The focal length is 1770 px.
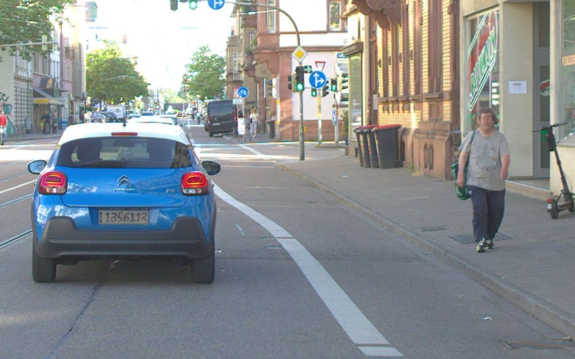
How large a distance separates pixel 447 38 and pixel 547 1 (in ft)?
27.1

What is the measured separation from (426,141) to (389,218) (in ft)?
52.3

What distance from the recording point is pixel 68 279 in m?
16.1

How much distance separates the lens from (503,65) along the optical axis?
32402 millimetres

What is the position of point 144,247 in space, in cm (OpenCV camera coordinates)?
(-124, 59, 1537)

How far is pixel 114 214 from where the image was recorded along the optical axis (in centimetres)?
1543

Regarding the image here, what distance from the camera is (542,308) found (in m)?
14.7

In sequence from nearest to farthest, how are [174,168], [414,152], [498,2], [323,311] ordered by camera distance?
[323,311]
[174,168]
[498,2]
[414,152]

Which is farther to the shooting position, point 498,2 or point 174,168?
point 498,2

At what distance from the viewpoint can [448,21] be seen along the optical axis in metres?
38.6

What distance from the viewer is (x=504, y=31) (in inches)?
1266

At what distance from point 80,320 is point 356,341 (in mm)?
2221

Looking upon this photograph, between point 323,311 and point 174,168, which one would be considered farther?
point 174,168

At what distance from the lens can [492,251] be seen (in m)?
19.1

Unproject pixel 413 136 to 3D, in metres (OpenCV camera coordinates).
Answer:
(3.13, -1.07, 44.23)

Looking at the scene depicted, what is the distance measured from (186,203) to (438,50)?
2475 cm

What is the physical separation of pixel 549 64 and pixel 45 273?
1638 cm

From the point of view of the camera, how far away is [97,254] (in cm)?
1546

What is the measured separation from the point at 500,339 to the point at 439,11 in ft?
89.5

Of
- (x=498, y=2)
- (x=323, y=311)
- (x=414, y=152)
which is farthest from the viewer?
(x=414, y=152)

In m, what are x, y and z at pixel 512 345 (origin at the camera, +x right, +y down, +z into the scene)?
(1.58, 1.16, 12.48)

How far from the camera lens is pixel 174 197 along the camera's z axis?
1545 cm
